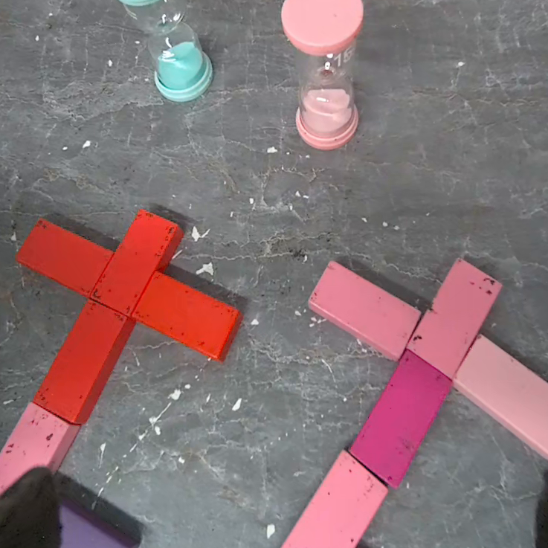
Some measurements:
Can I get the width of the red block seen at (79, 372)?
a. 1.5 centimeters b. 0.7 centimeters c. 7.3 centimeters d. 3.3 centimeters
d.
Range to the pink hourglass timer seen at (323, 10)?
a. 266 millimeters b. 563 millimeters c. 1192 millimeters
a.
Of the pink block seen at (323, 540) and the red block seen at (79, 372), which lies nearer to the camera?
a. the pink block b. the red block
a.
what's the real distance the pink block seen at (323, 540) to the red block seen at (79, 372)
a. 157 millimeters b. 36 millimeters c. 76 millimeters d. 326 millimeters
a.
